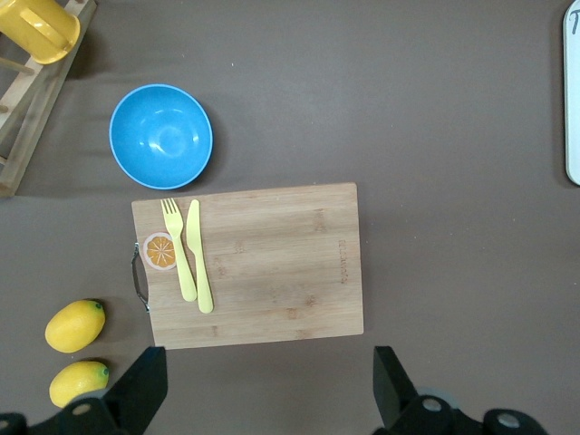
Tell me whether the jaws would still fall short of the orange at (158, 245) once pushed 20 cm along their axis. Write 1 for yes and 0 for no.
1
Tell me whether the jaws would still fall short of the cutting board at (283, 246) once pushed 20 cm along their axis. Write 1 for yes and 0 for no.
1
Which direction and how far sideways to align the fingertips with the orange at (158, 245)? [centimetres]
left 19.0 cm
